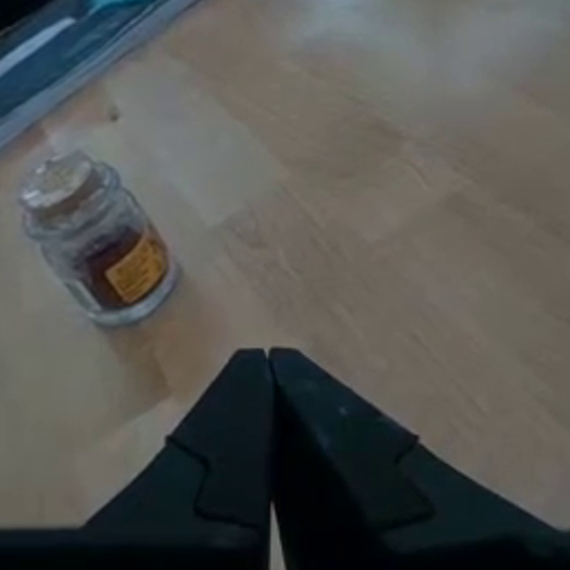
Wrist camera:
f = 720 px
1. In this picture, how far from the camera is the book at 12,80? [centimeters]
Depth: 47.4cm.
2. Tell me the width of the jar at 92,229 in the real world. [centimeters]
Around 3.9cm across.
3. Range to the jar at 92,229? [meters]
Estimated at 0.253m.
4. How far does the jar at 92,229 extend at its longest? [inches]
About 2.7in, I think.
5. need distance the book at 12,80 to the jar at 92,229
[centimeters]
About 25.9cm, straight-line.
